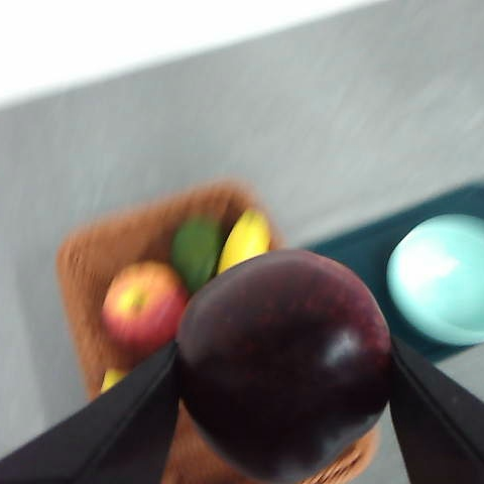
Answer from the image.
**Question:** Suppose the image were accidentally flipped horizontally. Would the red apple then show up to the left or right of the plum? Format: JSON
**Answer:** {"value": "right"}

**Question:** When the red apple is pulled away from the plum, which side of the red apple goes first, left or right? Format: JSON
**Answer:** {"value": "left"}

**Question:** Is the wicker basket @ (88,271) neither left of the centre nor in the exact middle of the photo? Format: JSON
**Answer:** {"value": "no"}

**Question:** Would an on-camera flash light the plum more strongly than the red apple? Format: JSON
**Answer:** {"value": "yes"}

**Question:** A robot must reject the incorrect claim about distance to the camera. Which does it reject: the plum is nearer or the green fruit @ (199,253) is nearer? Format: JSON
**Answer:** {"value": "the green fruit is nearer"}

